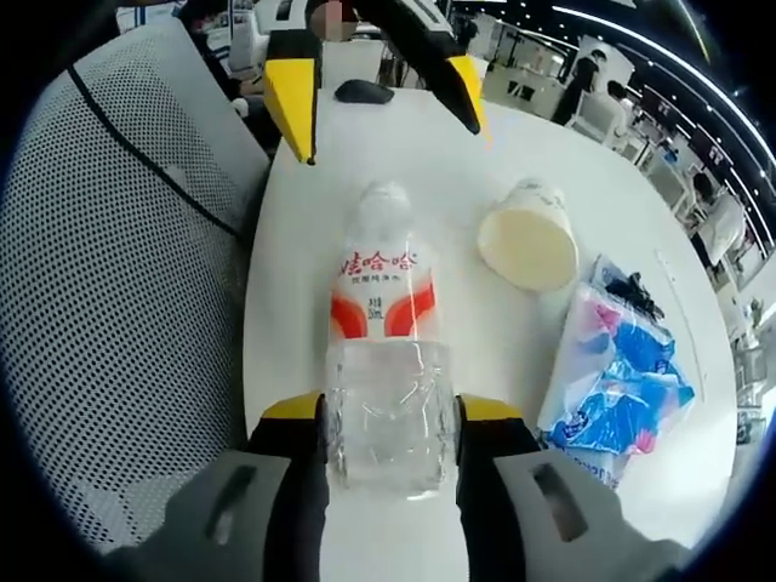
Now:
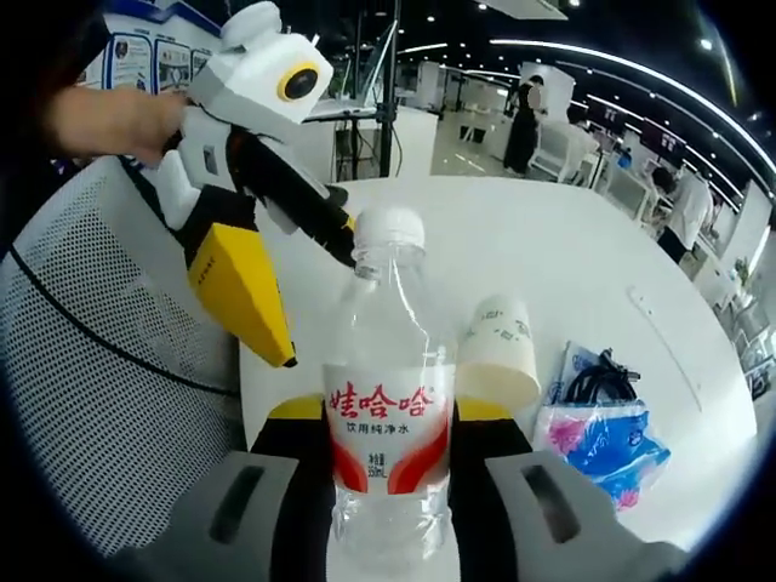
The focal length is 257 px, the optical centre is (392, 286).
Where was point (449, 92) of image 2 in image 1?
[502, 47]
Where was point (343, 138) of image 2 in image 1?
[387, 71]
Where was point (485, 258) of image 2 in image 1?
[523, 168]
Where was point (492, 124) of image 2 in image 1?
[543, 86]
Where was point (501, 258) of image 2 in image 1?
[538, 173]
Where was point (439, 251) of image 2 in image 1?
[479, 151]
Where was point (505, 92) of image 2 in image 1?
[560, 60]
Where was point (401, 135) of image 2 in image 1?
hidden
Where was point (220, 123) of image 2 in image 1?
out of view
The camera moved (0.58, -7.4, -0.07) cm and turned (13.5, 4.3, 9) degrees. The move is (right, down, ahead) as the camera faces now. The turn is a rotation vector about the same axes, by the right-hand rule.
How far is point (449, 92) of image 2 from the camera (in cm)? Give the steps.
Match in image 1: (502, 47)
Lens distortion: too large to triangulate
Depth ≈ 439.0 cm
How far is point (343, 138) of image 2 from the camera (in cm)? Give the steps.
Match in image 1: (387, 71)
Lens distortion: too large to triangulate
Depth ≈ 161.8 cm
